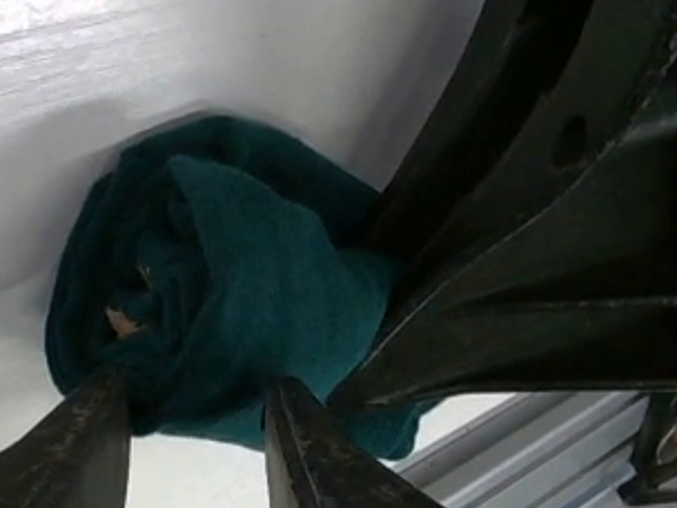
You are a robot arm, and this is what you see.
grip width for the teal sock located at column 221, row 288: 61 millimetres
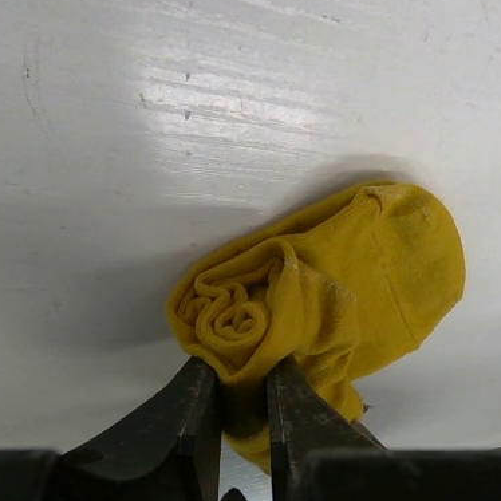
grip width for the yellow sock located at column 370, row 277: 73 millimetres
